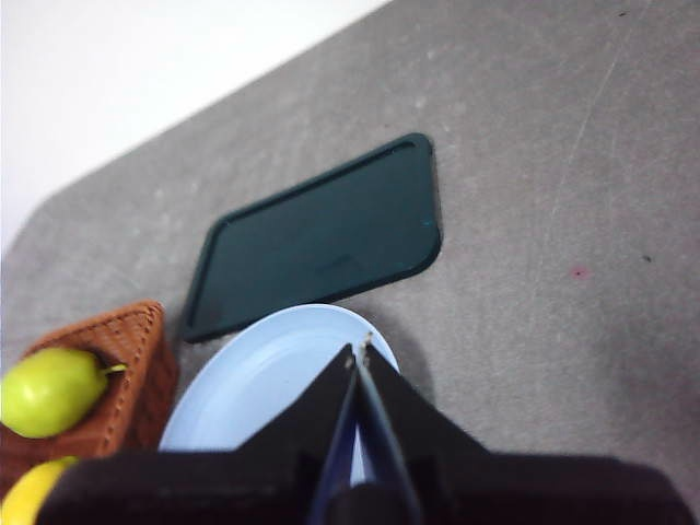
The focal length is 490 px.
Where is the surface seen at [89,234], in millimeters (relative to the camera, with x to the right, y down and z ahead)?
(-414, -41, 762)

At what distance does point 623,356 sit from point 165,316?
42.2 cm

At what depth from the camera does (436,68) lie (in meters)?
0.52

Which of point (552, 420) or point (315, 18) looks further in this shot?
point (315, 18)

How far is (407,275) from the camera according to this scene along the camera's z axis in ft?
1.23

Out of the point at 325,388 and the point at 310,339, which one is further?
the point at 310,339

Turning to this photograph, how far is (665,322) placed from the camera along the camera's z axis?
0.860ft

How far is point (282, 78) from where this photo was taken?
0.73 m

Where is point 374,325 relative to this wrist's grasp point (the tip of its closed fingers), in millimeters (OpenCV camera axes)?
(11, 18, 243)

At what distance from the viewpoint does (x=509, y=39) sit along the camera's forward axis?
486 millimetres

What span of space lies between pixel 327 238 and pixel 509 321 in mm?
189

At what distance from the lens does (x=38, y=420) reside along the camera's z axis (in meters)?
0.41

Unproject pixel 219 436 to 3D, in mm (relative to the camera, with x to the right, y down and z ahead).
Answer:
(-105, 133, 373)

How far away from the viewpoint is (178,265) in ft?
1.84

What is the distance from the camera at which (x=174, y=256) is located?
1.906 feet

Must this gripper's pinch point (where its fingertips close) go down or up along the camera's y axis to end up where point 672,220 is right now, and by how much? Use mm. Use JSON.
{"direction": "up", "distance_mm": 54}

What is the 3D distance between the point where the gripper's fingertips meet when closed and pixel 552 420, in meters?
0.18

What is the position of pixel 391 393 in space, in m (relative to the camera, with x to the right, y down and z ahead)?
(0.007, 0.027, 0.100)

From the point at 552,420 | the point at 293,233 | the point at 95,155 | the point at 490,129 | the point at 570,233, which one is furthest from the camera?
the point at 95,155

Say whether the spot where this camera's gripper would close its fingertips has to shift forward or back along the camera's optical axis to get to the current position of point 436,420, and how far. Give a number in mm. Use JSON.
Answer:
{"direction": "back", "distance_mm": 33}

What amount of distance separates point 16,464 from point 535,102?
0.56 m

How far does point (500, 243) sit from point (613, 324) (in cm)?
9.6

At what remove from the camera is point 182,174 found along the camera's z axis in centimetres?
71.3

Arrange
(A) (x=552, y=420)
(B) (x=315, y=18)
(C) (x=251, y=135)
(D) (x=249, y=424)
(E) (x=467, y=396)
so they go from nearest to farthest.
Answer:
(A) (x=552, y=420) → (E) (x=467, y=396) → (D) (x=249, y=424) → (C) (x=251, y=135) → (B) (x=315, y=18)

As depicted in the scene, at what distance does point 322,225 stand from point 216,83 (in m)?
0.47

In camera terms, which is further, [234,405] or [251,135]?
[251,135]

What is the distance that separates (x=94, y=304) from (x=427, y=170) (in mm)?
450
